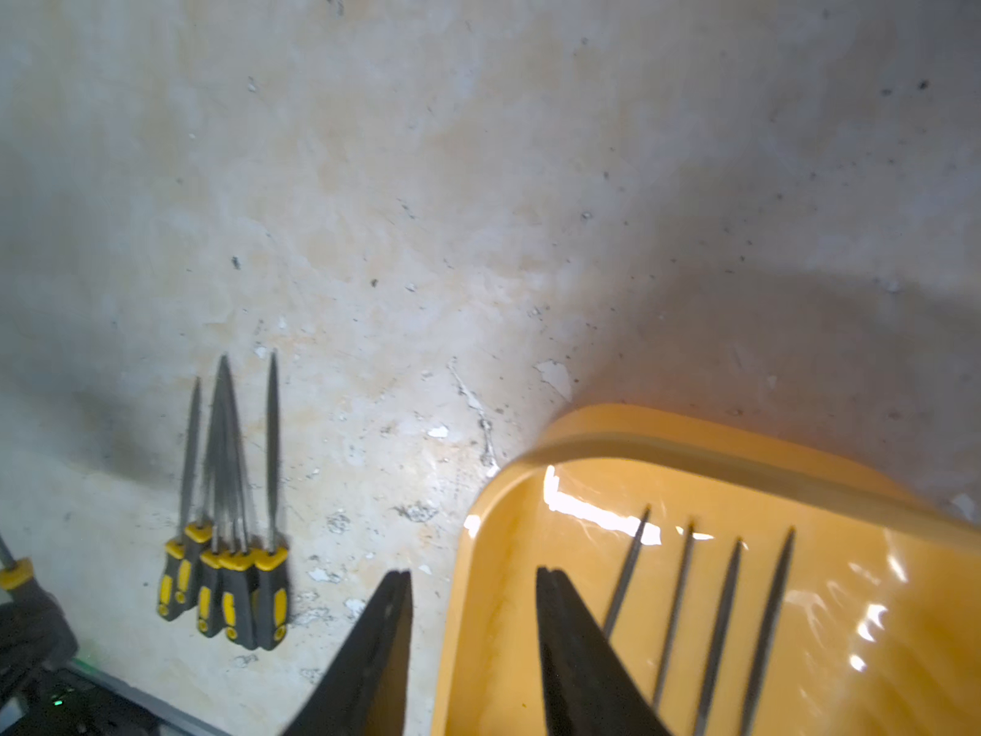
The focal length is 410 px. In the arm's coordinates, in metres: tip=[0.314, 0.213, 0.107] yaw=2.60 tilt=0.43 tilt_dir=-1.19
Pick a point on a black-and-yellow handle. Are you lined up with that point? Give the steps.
Black-and-yellow handle: at (270, 599)
Where the gripper would land: (502, 515)
Error right in the picture ≈ -0.155 m
Error up in the picture ≈ -0.115 m
Picture right, in the arm's axes = (cos(yaw), sin(yaw)) = (cos(2.60), sin(2.60)) = (-0.857, 0.516)
Picture up, in the arm's axes = (-sin(yaw), cos(yaw)) = (-0.516, -0.857)
Move = error right × picture right + error up × picture up = -0.155 × (-0.857, 0.516) + (-0.115) × (-0.516, -0.857) = (0.192, 0.019) m
Goal = tip + move = (0.314, 0.213) + (0.192, 0.019) = (0.506, 0.232) m
Distance to move = √(0.192² + 0.019²) = 0.193 m
Lined up (within 0.02 m)? 0.193 ≥ 0.02, so no
